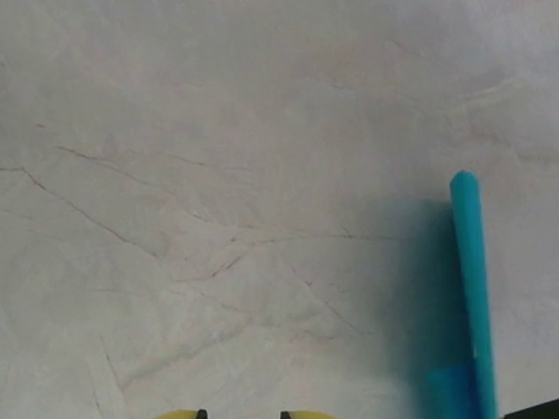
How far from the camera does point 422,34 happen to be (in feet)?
1.165

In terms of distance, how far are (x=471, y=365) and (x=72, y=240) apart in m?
0.262

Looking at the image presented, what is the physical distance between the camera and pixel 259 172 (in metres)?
0.249

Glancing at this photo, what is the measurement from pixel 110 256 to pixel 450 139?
24.9 centimetres

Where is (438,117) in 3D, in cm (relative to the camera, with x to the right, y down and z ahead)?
(10.2, -5.9, 35.5)

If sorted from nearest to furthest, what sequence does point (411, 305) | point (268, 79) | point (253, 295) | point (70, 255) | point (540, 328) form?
1. point (70, 255)
2. point (253, 295)
3. point (268, 79)
4. point (411, 305)
5. point (540, 328)

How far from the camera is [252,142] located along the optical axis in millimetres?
249

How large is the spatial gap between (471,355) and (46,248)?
0.897 ft

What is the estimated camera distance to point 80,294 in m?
0.186

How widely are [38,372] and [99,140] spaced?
8.6cm

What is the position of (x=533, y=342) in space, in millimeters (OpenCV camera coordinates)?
(188, 98, 403)

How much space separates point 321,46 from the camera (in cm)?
28.9

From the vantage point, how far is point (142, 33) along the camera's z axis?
0.218 metres

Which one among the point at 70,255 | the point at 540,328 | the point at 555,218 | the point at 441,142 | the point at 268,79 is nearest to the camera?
the point at 70,255

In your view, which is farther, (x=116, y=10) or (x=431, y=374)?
(x=431, y=374)

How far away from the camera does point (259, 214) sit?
0.807 feet

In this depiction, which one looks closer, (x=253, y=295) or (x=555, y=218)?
(x=253, y=295)

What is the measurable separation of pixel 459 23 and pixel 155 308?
0.304 metres

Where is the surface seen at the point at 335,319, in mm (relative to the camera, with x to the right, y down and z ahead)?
(28, 55, 269)

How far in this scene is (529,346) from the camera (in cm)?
39.8

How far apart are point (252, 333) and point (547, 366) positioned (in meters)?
0.287

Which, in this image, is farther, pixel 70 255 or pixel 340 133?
pixel 340 133

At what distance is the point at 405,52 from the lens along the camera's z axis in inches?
13.41
